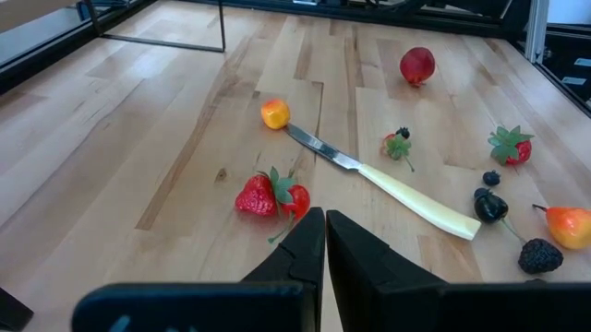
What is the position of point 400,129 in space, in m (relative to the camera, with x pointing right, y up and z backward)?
(0.112, 0.043, -0.329)

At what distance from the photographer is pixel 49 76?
1.213 ft

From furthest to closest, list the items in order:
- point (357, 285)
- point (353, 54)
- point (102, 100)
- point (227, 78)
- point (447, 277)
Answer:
point (353, 54)
point (227, 78)
point (102, 100)
point (447, 277)
point (357, 285)

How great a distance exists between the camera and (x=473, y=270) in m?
0.22

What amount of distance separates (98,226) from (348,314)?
0.718 feet

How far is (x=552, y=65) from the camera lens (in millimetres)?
577

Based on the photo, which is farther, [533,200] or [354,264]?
[533,200]

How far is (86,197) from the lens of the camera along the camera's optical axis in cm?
24.1

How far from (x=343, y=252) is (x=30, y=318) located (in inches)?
8.12

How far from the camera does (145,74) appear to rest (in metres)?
0.39

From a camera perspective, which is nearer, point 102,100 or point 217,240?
point 217,240

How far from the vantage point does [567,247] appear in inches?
9.45

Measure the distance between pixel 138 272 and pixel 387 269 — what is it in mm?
193

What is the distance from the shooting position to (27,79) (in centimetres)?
36.1

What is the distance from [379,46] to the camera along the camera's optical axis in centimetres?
52.3

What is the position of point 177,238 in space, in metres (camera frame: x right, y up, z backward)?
(-0.090, -0.052, -0.222)

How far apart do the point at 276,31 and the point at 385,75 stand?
219 millimetres

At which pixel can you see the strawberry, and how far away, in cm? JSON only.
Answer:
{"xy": [257, 197], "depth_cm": 22.9}
